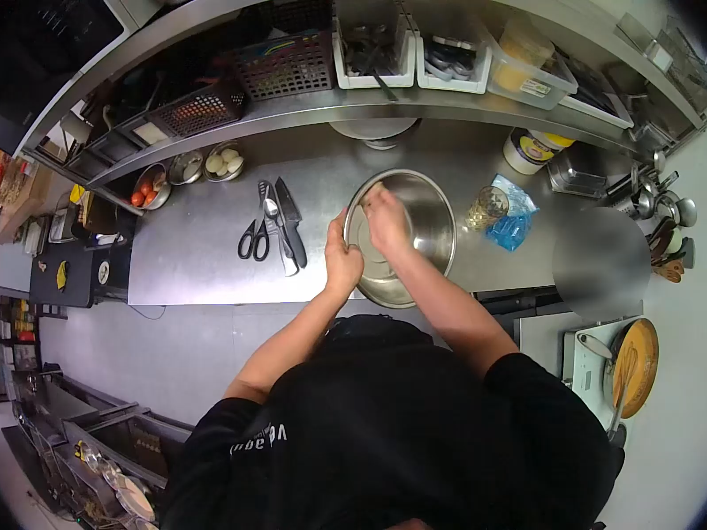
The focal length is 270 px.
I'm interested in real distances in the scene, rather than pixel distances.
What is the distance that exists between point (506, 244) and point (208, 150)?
917 millimetres

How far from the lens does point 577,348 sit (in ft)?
1.590

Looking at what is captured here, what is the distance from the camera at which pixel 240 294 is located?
2.218 ft

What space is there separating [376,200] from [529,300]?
0.479 m

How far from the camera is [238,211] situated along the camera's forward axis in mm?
705

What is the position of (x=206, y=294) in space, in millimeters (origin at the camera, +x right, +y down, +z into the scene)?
(-413, 78, 679)

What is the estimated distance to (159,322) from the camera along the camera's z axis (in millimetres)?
1476

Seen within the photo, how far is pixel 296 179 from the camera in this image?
72.0 centimetres

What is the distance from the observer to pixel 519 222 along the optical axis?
2.006ft

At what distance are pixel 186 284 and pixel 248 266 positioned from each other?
21.8 centimetres

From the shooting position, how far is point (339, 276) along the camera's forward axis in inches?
16.62

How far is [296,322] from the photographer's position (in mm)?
402

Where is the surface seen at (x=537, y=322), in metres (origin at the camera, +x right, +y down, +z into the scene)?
(0.480, 0.143, 0.578)

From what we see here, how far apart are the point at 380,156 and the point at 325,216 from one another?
235 millimetres

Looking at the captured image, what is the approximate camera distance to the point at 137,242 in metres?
0.731

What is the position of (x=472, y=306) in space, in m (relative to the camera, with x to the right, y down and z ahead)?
(0.176, 0.061, 0.373)

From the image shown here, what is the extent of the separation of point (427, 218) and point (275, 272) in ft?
1.430
